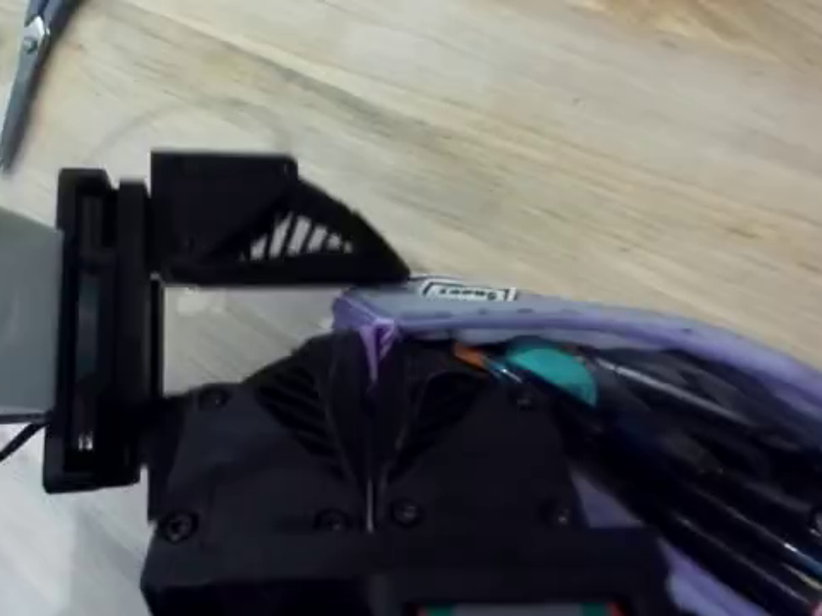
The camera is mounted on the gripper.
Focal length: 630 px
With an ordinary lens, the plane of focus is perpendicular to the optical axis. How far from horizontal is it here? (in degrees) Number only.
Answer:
17
